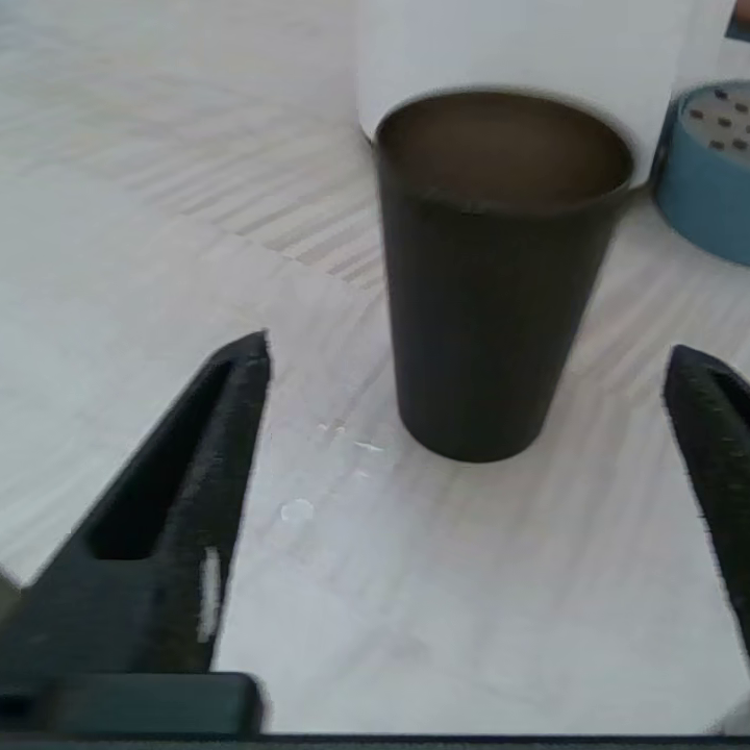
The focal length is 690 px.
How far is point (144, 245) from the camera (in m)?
0.383
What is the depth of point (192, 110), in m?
0.504
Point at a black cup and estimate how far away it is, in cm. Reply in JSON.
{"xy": [503, 165], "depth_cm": 23.3}
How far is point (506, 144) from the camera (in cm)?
23.4
